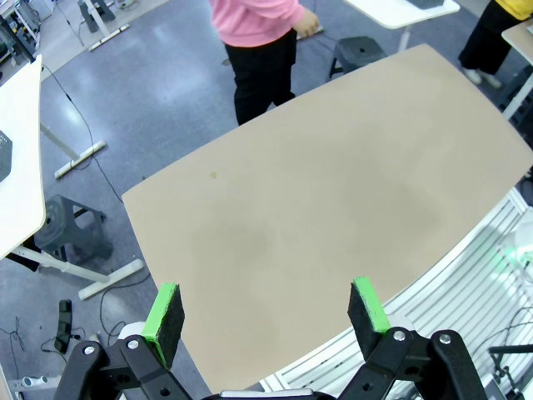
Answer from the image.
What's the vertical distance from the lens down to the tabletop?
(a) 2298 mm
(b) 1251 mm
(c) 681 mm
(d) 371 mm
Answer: c
